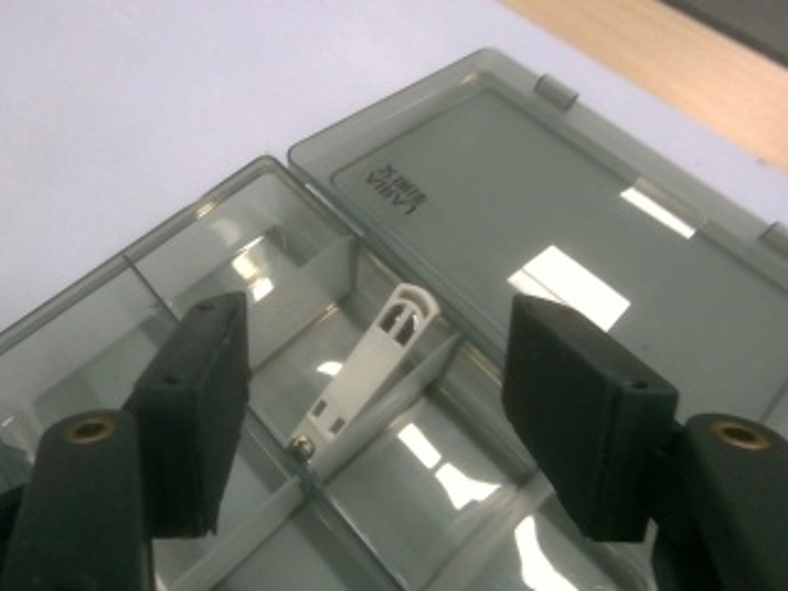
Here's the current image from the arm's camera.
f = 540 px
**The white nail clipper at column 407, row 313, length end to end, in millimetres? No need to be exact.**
68

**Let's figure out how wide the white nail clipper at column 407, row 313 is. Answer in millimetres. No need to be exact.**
14

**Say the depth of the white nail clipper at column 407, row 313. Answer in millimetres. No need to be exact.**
166

